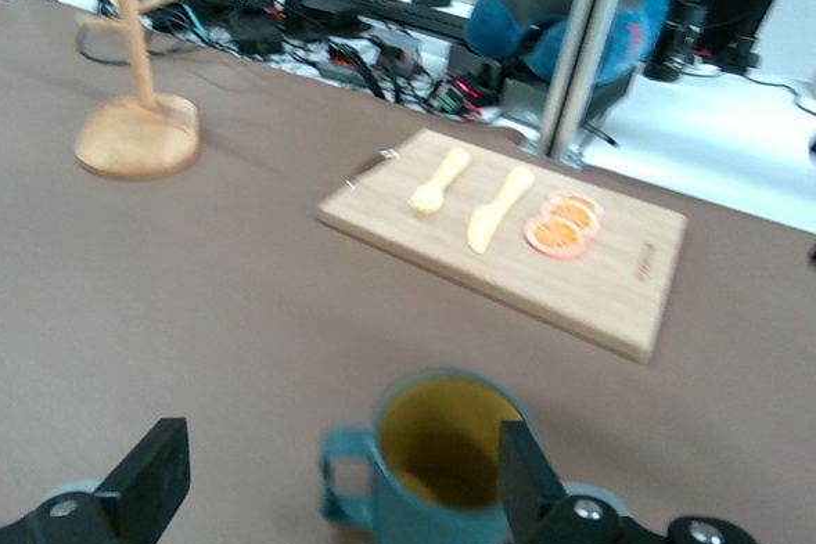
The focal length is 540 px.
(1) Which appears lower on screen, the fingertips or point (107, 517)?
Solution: Point (107, 517).
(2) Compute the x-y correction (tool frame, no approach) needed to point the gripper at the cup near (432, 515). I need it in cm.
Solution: Right: 3.4 centimeters, then down: 5.9 centimeters.
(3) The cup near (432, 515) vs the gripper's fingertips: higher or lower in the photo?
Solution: Lower.
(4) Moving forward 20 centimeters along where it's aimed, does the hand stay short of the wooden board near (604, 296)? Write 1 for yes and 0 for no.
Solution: 1
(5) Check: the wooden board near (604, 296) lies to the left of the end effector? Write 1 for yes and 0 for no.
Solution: 0
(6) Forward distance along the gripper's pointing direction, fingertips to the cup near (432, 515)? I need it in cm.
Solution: 6.2 centimeters.
